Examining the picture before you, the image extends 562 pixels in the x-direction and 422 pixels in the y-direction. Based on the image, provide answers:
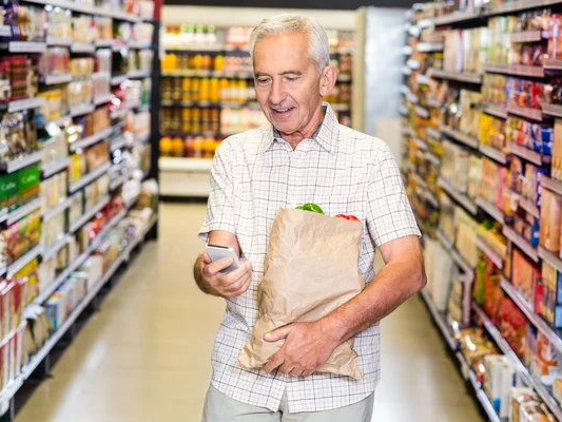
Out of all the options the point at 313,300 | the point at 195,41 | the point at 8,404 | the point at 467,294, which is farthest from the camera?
the point at 195,41

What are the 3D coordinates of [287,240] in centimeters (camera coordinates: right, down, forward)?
(1, 7, 223)

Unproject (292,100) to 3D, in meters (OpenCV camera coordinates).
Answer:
(0.03, -0.26, 2.35)

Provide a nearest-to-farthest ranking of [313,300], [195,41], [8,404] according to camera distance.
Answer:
[313,300] < [8,404] < [195,41]

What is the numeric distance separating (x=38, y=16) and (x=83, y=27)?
1409 millimetres

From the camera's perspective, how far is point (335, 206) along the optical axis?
95.7 inches

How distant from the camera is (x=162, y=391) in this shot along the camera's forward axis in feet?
18.5

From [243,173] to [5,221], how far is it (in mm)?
2725

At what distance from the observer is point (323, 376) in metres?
2.41

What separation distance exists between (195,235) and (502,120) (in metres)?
5.64

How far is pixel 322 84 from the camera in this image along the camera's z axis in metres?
2.42

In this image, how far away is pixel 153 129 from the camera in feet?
34.6

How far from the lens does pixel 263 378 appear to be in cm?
242

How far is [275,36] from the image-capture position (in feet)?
7.52

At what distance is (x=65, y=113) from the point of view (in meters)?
6.35

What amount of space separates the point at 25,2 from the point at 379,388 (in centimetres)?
301

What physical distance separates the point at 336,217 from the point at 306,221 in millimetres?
75

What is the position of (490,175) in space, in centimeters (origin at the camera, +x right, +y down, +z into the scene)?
(121, -20, 565)

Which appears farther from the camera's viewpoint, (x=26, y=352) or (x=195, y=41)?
(x=195, y=41)

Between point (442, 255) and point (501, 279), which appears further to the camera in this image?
point (442, 255)

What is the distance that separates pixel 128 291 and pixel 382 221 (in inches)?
234

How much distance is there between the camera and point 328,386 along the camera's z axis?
2.41m

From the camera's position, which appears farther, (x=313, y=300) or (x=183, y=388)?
(x=183, y=388)
